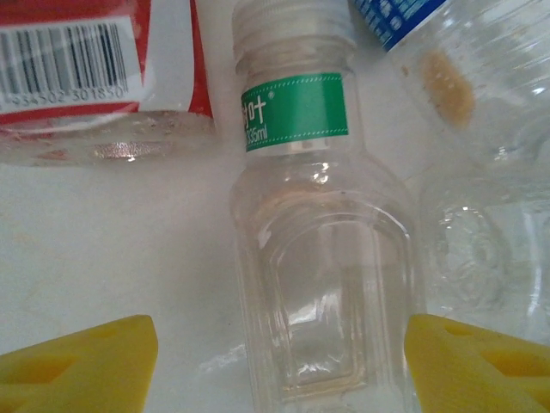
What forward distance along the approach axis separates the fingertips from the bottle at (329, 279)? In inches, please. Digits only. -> 1.7
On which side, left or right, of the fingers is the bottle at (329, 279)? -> right
